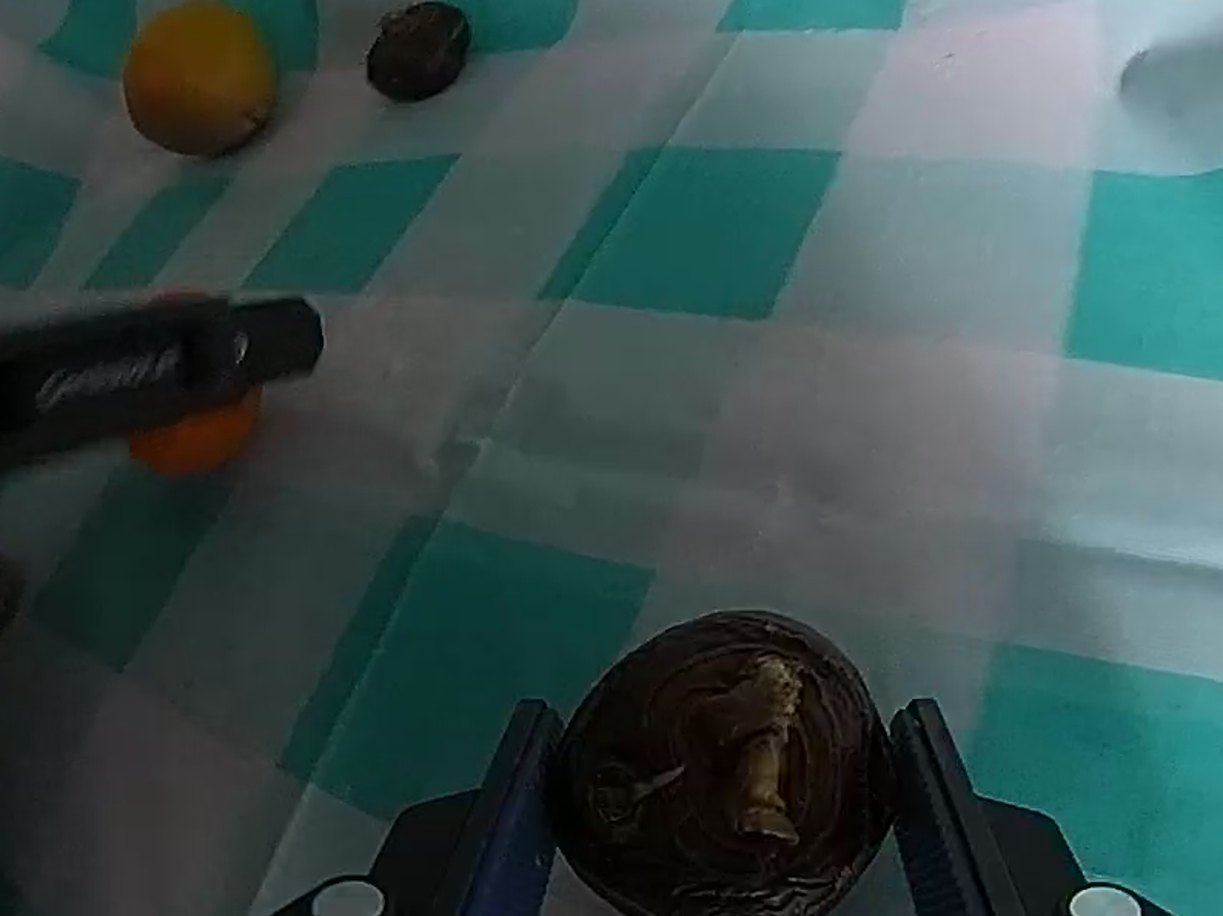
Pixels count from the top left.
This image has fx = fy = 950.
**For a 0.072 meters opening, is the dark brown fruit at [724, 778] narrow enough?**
Yep.

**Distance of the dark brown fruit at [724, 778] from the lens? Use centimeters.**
Looks like 9.8 centimeters.

